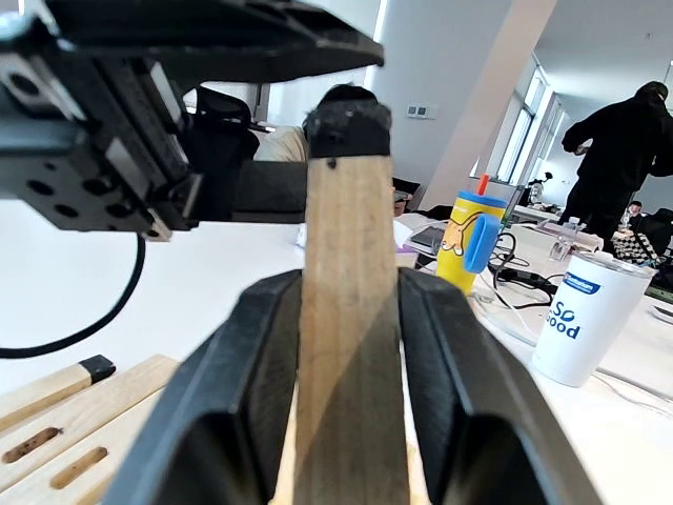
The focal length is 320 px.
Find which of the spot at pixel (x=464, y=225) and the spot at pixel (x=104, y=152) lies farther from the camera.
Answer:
the spot at pixel (x=464, y=225)
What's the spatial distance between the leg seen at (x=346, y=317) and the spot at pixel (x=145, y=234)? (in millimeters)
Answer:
82 mm
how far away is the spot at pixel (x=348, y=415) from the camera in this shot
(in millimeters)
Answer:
84 mm
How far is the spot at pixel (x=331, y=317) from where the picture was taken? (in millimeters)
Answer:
92 mm
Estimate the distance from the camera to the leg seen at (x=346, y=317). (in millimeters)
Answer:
92 mm
